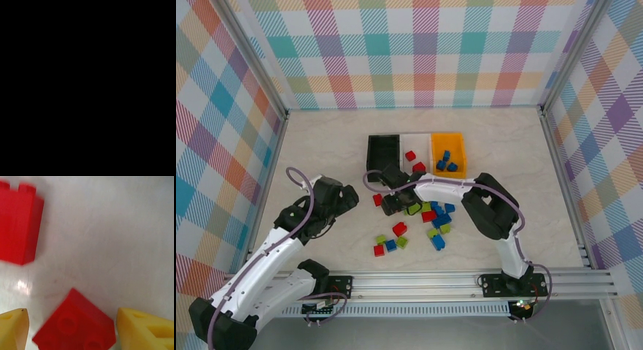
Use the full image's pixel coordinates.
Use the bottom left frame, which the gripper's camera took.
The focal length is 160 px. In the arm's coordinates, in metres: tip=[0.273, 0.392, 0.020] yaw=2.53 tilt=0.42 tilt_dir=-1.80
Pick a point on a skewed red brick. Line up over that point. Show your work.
Skewed red brick: at (75, 326)
Where the gripper would land: (72, 316)
Error right in the image ≈ 0.005 m
Error up in the image ≈ 0.003 m
Image right, in the arm's axes = (cos(yaw), sin(yaw)) = (cos(2.53), sin(2.53)) = (-0.819, 0.574)
Image up, in the arm's axes = (-sin(yaw), cos(yaw)) = (-0.574, -0.819)
Move = error right * image right + error up * image up = 0.005 * (-0.819, 0.574) + 0.003 * (-0.574, -0.819) = (-0.006, 0.000) m
Target = tip + move = (0.273, 0.392) + (-0.006, 0.000) = (0.267, 0.392) m
Distance to move = sqrt((-0.006)^2 + 0.000^2) = 0.006 m
Lined up to begin with (within 0.02 m)? 0.006 < 0.02, so yes
